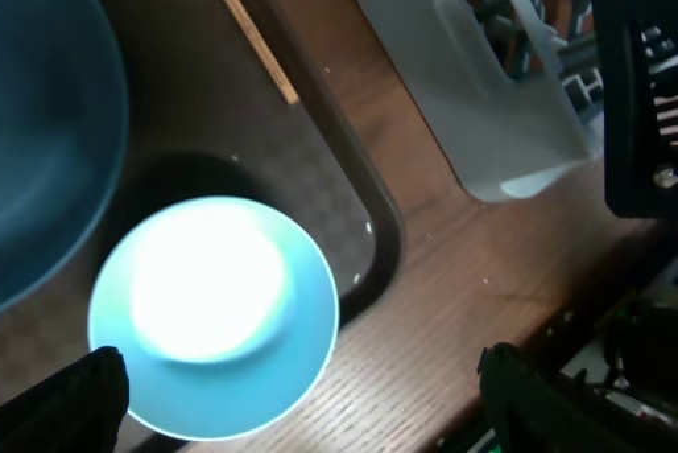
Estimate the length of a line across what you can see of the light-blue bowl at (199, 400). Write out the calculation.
True span ≈ 12.0 cm
Edges: (155, 214), (277, 419)
Span in pixels = √((277 − 155)² + (419 − 214)²) = 239 px
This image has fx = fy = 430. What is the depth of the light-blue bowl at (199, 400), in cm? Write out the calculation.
Distance = focal length × true span / span in pixels = 430 × 12.0 / 239 = 21.6 cm
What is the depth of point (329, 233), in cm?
26.9
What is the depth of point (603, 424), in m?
0.058
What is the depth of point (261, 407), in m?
0.225
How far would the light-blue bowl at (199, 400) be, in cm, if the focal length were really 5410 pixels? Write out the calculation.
Distance = focal length × true span / span in pixels = 5410 × 12.0 / 239 = 271.6 cm
